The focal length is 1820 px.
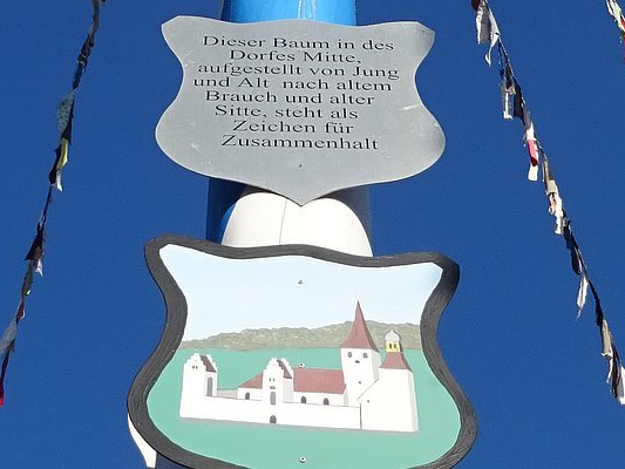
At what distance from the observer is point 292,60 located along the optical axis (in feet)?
32.3

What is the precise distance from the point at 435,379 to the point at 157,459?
4.32 ft

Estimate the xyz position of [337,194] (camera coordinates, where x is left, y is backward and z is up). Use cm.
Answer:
(-13, -937, 21)

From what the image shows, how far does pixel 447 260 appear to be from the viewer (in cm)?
869

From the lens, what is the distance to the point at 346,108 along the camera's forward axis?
960 cm

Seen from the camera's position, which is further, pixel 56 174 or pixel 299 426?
pixel 56 174

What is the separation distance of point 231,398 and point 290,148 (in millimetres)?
1685

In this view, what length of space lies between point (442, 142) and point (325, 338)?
4.96ft

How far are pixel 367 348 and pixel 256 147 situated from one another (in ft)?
4.85

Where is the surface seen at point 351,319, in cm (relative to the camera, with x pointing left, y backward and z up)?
(-18, -854, -40)

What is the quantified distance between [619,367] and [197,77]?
2.68 meters

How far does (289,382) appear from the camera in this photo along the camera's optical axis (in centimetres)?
828

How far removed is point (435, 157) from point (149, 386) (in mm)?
2119

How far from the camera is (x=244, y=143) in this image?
9392 millimetres

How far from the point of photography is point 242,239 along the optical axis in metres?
9.17

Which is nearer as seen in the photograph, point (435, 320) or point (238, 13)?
point (435, 320)

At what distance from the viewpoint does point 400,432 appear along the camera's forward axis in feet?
26.8

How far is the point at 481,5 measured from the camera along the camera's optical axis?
32.7 feet

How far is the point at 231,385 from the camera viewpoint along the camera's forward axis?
8.26 metres

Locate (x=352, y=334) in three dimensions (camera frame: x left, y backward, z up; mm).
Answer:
(-185, -8482, -466)
